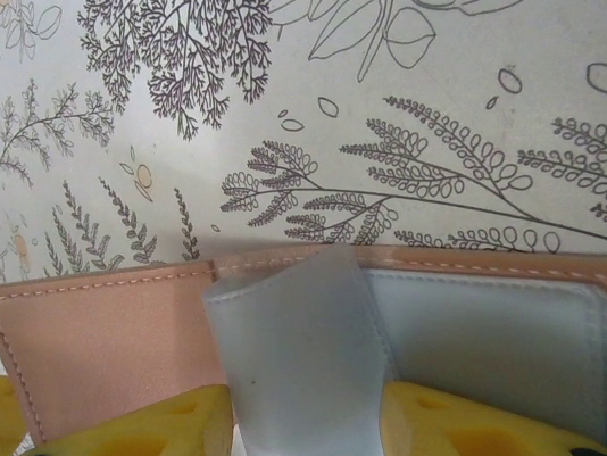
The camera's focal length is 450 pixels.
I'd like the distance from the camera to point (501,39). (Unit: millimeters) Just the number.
69
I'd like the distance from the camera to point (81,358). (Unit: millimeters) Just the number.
113
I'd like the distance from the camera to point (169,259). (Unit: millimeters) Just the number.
139
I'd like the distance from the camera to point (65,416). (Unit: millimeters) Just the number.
114
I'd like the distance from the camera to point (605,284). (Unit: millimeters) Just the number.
67
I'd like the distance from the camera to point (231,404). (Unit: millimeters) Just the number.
92
